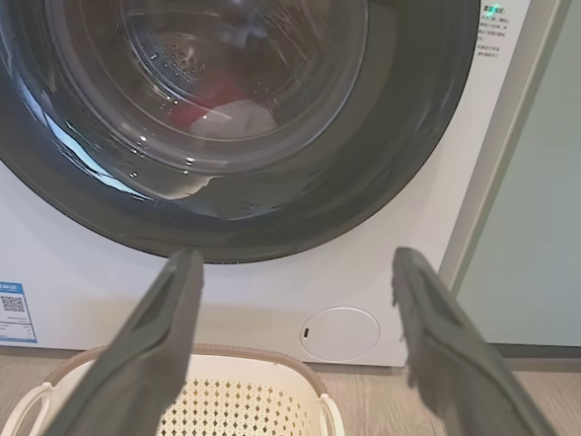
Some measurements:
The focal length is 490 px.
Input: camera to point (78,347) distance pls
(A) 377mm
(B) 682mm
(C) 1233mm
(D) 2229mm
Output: B
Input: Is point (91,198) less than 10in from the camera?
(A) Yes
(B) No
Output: B
